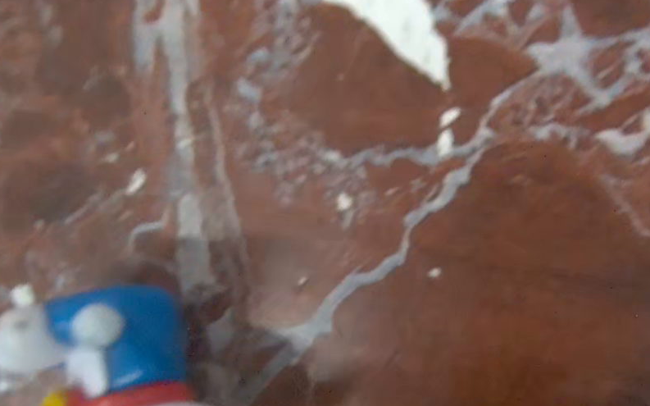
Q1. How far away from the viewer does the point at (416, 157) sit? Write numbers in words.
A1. Nine centimetres

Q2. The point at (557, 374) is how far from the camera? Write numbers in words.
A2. Nine centimetres

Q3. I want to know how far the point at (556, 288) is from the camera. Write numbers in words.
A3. Nine centimetres

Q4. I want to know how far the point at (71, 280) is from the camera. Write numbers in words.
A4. Eleven centimetres

